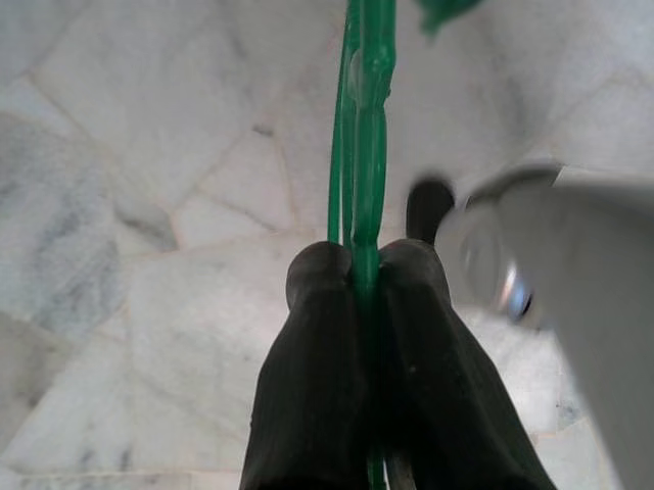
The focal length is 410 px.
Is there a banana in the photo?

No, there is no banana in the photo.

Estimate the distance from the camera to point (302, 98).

Somewhere near 59.7 centimeters.

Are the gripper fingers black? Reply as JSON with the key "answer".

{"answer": "yes"}

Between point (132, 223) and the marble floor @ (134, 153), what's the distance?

It comes to 10.8 centimeters.

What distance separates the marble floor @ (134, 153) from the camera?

I'd say 63.1 centimeters.

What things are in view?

A green plastic object, black gripper fingers, a blurry grey object with a shiny round part, and a pale stone floor are in view.

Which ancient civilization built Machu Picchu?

Machu Picchu was built by the Inca civilization in the 15th century.

